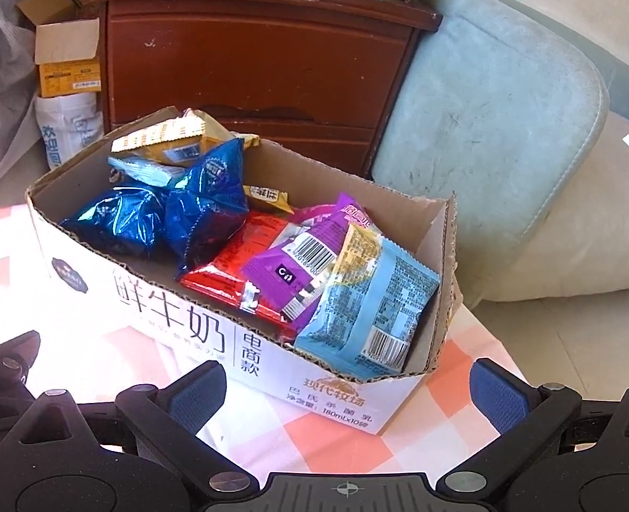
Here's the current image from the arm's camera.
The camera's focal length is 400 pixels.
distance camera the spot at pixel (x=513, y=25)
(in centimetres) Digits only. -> 36.7
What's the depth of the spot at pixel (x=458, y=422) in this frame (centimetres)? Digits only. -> 27.0
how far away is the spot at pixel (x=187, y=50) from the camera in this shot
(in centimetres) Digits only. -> 46.9
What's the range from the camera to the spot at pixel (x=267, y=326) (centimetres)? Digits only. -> 25.7
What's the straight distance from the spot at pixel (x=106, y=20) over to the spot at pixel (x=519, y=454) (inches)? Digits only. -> 22.8
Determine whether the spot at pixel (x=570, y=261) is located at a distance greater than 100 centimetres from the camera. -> Nope.
